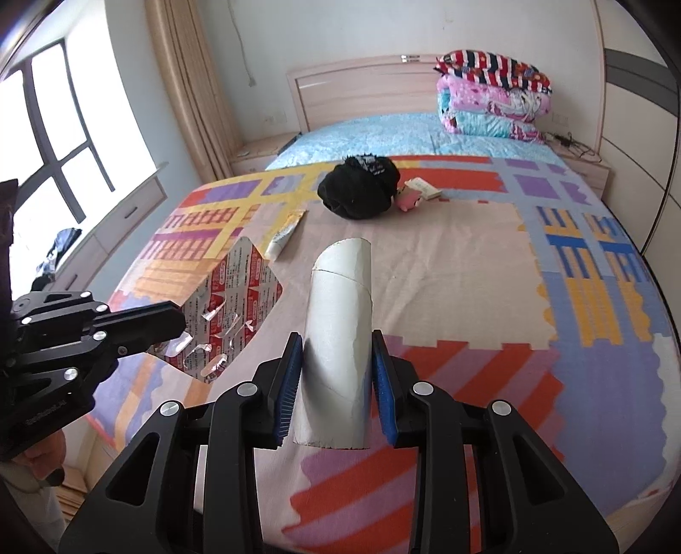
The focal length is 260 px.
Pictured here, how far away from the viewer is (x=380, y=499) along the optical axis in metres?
0.119

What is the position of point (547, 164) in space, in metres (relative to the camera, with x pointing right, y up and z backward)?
(0.365, 0.200, -0.319)

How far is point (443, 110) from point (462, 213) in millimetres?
1568

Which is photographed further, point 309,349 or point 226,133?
point 226,133

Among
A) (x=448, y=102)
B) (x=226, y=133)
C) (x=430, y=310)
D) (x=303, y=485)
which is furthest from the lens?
(x=226, y=133)

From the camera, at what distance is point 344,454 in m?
0.145

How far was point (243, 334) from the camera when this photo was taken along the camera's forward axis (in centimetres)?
16.0

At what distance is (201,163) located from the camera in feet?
4.987

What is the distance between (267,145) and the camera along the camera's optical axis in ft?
5.854

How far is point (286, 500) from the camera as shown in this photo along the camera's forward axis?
126mm

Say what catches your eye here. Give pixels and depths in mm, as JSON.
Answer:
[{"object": "bed", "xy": [489, 264], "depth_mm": 221}, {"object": "pill sheet", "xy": [232, 307], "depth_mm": 149}, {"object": "white cardboard tube", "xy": [340, 341], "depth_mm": 103}]

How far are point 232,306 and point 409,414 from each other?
0.119m

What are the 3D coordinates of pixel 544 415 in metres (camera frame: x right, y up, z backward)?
(0.145, -0.097, -0.123)

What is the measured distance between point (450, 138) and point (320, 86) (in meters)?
1.052

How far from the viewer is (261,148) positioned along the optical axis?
5.787 ft

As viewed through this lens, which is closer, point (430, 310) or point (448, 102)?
point (430, 310)

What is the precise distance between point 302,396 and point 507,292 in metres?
0.192

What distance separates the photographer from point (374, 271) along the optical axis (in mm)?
245
